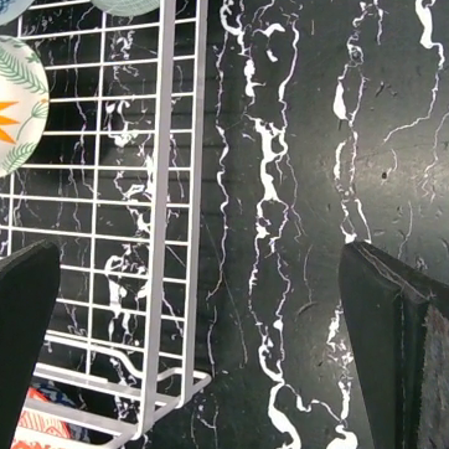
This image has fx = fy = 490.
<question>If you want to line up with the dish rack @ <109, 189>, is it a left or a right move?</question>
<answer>Should be left.</answer>
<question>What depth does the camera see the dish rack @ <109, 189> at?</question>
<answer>It's roughly 16.4 inches from the lens.</answer>
